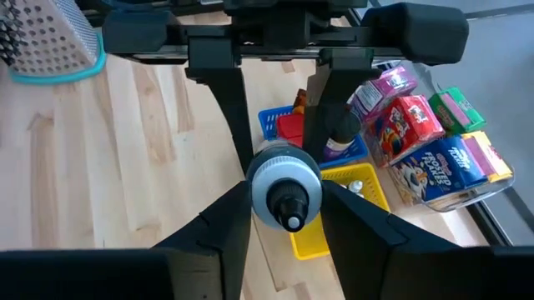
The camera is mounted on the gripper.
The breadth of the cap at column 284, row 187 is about 1.4 centimeters.
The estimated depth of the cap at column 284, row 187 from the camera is 9.3 centimeters.
